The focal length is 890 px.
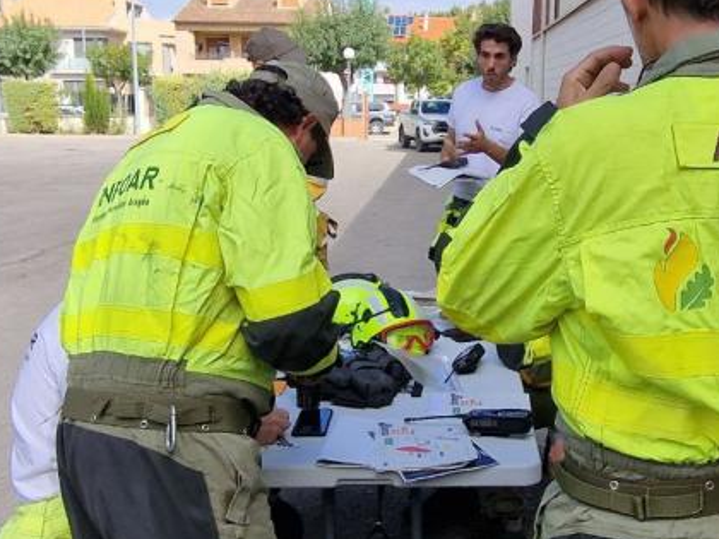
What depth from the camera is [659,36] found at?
1402 millimetres

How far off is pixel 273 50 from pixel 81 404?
252cm

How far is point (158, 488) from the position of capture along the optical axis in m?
2.09

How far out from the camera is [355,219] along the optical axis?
42.5 feet

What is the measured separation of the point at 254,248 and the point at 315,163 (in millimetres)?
972

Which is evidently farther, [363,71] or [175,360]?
[363,71]

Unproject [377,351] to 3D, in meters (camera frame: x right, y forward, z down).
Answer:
(0.07, 3.54, 0.32)

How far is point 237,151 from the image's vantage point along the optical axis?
217 cm

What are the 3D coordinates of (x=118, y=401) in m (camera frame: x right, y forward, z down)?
(-0.55, 2.11, 0.30)

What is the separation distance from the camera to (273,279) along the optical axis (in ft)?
6.83

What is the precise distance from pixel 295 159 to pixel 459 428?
47.1 inches

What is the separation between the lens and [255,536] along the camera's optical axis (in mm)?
2175

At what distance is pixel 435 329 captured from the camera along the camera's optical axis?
13.4ft

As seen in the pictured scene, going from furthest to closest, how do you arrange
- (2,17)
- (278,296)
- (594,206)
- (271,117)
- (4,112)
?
(2,17) > (4,112) > (271,117) > (278,296) > (594,206)

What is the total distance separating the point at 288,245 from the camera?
6.95 feet

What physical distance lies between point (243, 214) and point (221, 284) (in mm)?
181

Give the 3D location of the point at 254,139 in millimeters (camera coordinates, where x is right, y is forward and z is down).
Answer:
(-254, 2205, -317)

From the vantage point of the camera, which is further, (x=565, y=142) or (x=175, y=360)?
(x=175, y=360)

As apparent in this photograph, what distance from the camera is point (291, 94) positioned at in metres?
2.60

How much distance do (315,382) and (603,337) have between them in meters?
1.60

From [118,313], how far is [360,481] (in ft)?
3.18

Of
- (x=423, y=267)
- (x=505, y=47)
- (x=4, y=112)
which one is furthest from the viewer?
(x=4, y=112)
